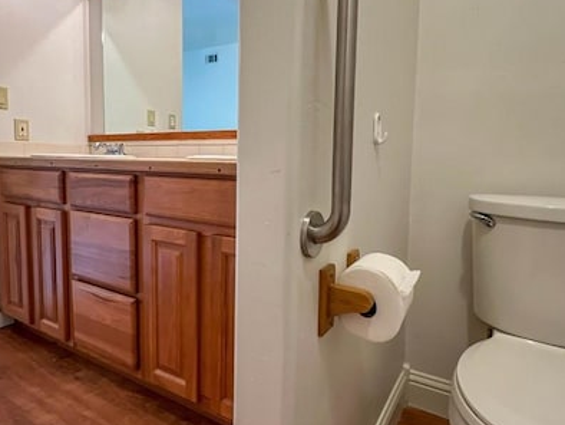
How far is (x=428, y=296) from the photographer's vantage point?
1368 mm

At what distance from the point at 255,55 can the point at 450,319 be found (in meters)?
1.15

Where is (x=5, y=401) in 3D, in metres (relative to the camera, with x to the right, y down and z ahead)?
(-0.96, 0.64, 1.38)

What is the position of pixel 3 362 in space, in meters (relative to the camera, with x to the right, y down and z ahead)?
(-1.14, 0.61, 1.63)

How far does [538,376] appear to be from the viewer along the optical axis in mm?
869

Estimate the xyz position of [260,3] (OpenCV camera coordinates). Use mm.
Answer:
(-34, -315, 562)

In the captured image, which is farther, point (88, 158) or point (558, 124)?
point (88, 158)

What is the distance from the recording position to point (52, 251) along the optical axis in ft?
5.21

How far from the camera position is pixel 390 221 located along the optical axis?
1.16 m

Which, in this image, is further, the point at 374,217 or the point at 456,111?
the point at 456,111

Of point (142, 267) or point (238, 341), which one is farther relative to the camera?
point (142, 267)

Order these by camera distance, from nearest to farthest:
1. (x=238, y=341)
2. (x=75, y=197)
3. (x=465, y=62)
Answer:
1. (x=238, y=341)
2. (x=465, y=62)
3. (x=75, y=197)

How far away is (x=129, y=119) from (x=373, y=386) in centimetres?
172

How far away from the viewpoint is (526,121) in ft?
3.74

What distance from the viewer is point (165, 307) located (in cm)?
123

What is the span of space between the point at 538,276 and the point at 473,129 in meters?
0.48

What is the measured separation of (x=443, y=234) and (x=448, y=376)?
19.6 inches

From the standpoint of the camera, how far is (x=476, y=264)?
1122 millimetres

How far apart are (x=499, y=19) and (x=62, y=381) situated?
197cm

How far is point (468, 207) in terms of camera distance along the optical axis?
1250mm

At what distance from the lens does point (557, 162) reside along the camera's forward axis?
3.66ft

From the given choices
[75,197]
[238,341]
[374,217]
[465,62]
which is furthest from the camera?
[75,197]

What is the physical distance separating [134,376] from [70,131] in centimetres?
140
